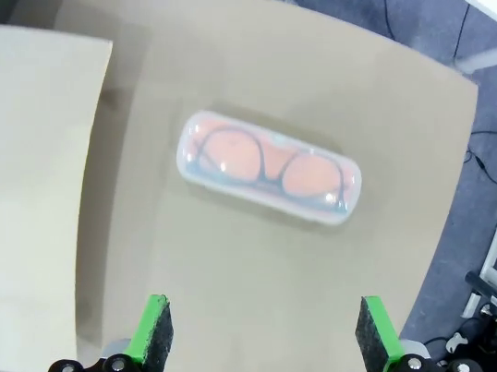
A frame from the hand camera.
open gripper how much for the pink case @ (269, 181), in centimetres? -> 6.4
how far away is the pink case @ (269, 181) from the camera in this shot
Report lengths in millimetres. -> 299
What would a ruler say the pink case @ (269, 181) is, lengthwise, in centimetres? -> 17.2
